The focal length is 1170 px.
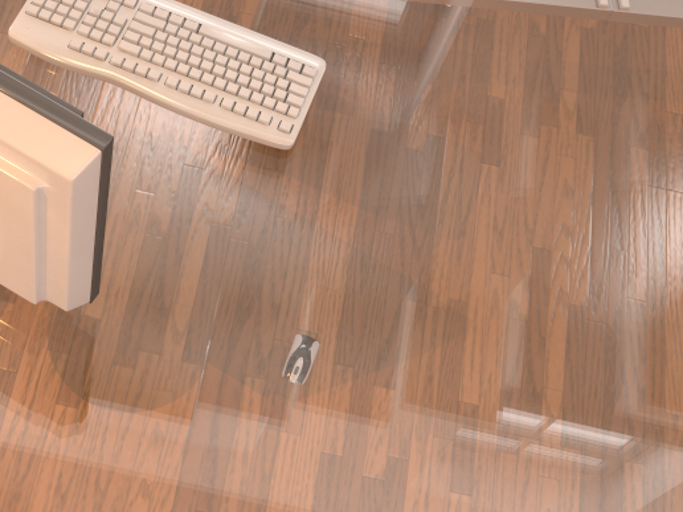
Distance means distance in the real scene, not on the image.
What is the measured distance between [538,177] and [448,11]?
1.10 feet

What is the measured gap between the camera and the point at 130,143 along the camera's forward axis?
172cm

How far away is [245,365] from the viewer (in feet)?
5.23

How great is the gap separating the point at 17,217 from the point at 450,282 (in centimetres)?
67

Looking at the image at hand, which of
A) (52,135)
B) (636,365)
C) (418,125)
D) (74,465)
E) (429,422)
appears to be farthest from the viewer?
(418,125)

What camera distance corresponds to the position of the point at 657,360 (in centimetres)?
174

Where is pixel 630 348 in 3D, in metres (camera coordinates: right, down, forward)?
(0.42, 0.13, 1.74)

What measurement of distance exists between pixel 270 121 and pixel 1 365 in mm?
549

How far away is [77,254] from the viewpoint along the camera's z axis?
139 cm

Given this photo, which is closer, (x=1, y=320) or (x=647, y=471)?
(x=1, y=320)

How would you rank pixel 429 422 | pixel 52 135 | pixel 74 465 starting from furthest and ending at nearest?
pixel 429 422 → pixel 74 465 → pixel 52 135

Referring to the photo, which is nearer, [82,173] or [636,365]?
[82,173]

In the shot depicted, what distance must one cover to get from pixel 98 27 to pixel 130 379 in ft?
1.87

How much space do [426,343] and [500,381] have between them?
0.12 meters

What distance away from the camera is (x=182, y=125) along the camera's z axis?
5.76 feet

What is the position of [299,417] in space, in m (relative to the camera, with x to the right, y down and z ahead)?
(-0.06, 0.22, 1.58)

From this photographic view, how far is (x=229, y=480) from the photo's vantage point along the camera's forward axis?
1.51 metres

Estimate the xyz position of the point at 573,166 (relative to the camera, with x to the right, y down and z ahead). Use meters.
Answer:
(0.36, -0.14, 1.88)

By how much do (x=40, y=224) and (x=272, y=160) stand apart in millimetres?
506

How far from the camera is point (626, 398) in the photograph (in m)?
1.70

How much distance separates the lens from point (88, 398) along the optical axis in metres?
1.52

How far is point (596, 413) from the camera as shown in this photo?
1.68 meters
